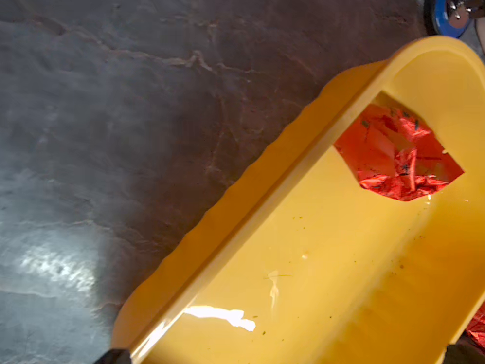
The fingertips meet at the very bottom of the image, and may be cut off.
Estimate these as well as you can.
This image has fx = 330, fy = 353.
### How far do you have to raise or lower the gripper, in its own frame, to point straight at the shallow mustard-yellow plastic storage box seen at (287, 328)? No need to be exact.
down: 10 cm

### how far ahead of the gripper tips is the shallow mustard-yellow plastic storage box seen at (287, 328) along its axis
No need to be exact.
9 cm

